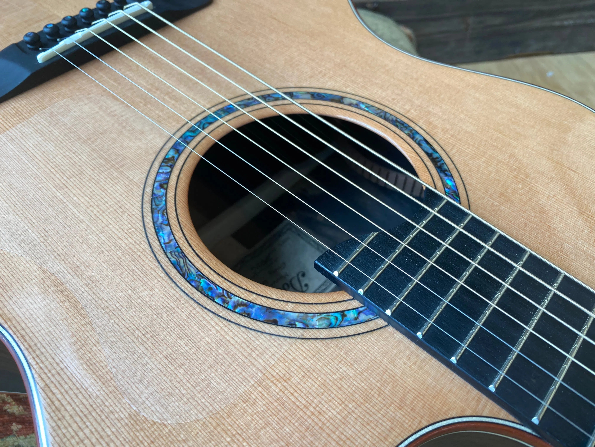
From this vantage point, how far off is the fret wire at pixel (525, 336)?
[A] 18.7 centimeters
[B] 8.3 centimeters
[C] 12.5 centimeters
[A] 18.7 centimeters
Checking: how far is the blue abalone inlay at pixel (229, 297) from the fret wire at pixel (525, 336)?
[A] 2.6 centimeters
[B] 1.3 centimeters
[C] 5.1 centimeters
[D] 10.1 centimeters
[D] 10.1 centimeters
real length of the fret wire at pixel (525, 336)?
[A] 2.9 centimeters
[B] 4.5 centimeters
[B] 4.5 centimeters
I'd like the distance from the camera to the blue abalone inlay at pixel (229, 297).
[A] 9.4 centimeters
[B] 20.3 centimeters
[B] 20.3 centimeters
